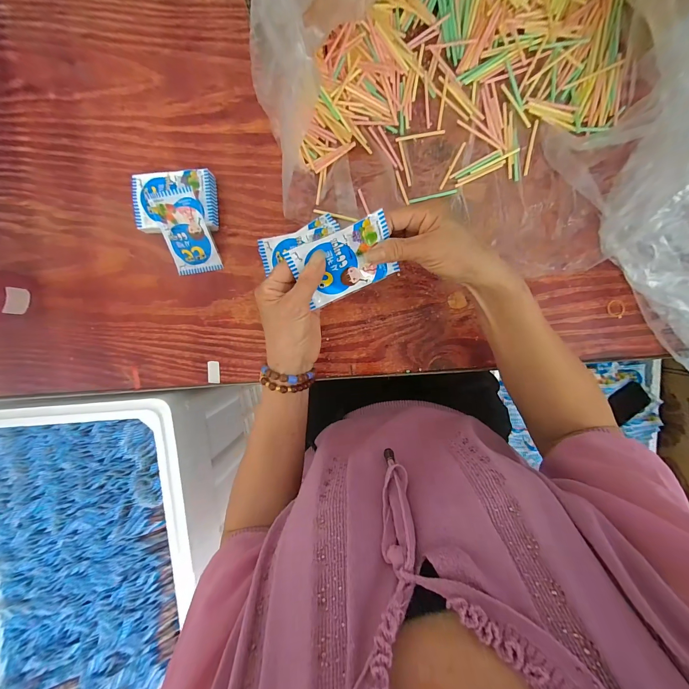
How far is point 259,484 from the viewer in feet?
1.030

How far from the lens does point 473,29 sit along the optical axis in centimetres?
35.3

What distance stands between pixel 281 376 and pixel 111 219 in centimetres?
36.3

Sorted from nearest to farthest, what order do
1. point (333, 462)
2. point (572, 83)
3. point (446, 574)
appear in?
1. point (446, 574)
2. point (333, 462)
3. point (572, 83)

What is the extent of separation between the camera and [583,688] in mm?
129

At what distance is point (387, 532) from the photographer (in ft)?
0.676

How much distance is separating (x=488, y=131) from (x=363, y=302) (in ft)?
0.854

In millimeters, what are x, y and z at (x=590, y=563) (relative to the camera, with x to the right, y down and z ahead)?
(138, 123, 167)

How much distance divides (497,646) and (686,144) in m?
0.452

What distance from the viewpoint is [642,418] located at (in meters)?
0.743

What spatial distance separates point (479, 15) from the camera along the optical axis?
35.1cm

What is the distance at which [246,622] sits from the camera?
0.616 ft

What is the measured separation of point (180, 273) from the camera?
0.418 m

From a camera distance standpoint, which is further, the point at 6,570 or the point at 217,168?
the point at 6,570

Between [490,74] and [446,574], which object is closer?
[446,574]

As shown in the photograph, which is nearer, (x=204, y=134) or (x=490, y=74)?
(x=490, y=74)

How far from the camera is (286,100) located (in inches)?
10.43

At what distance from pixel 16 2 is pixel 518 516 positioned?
2.649 feet

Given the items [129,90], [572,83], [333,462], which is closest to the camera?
[333,462]

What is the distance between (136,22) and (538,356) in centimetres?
64.6

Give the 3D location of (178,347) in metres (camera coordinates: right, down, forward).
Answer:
(-0.241, 0.005, 0.432)

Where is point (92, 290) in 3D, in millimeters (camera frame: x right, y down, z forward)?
(-362, -78, 427)

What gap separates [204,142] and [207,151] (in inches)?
0.47
